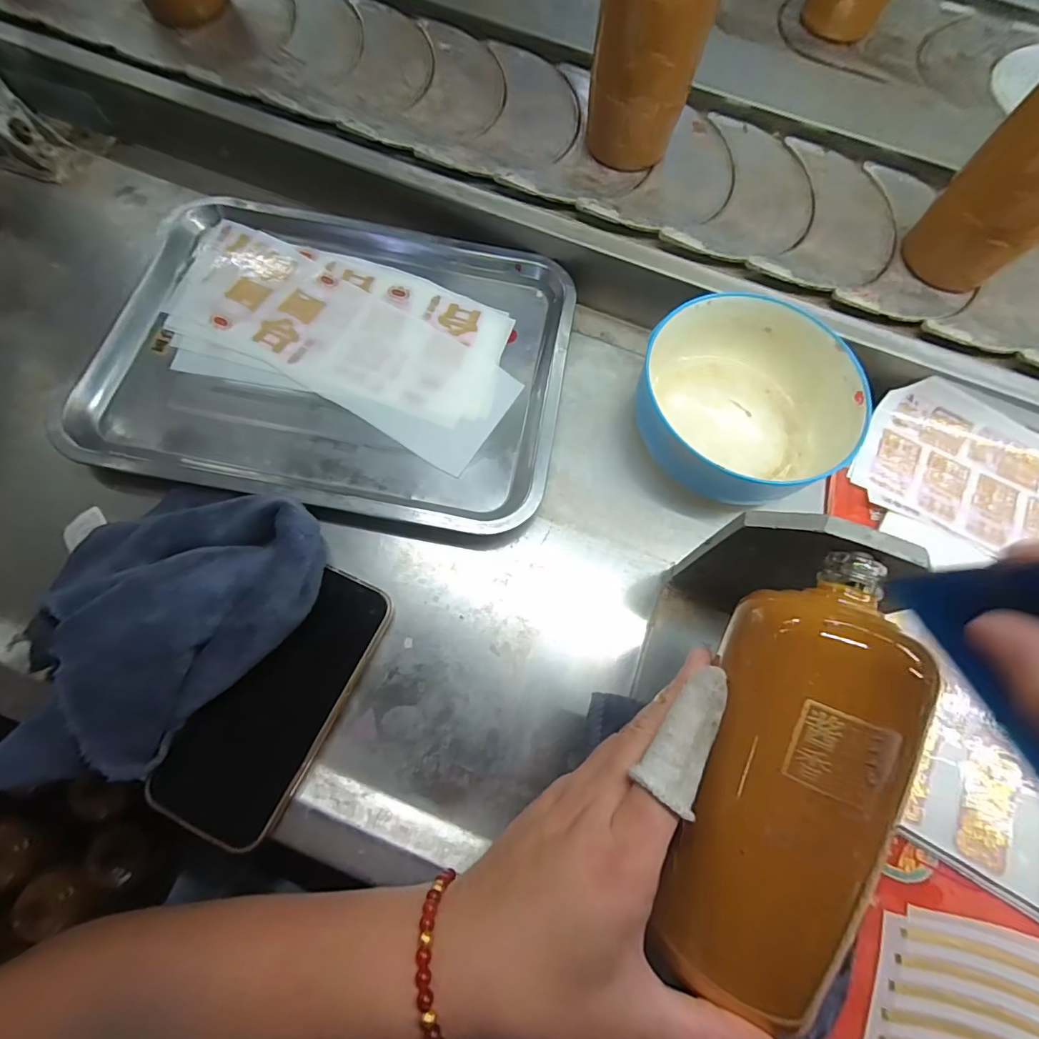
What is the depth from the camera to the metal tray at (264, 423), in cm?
39.1
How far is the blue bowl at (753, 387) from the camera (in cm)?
38.4
